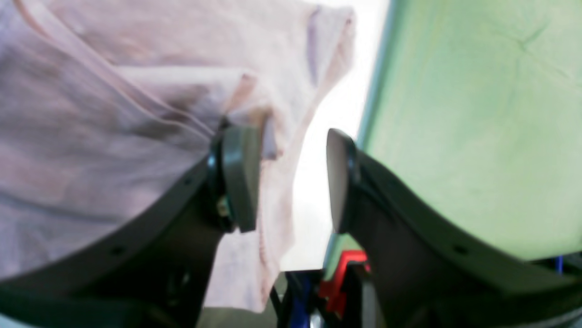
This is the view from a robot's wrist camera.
Which object lies further away from the lens, pixel <532, 173> or pixel <524, 59>? Answer: It would be pixel <532, 173>.
Is it more than 14 centimetres from the camera to pixel <376, 86>? Answer: Yep
Am I right that pixel <382, 40> is closer to the camera than pixel <128, 203>, or not? Answer: Nope
From this vantage point, how far off is pixel <22, 167>, in centimetres? Answer: Estimated at 11.7 centimetres.
Please report the distance between the lens and pixel <425, 19>. Give it in centimetres. Answer: 17.7 centimetres from the camera.
What's the spatial distance between pixel <22, 167> and pixel <376, 86>, in centimetres? Answer: The distance is about 20.6 centimetres.
Distance from pixel <524, 59> to pixel <128, 203>, in centimetres? Answer: approx 32.5 centimetres
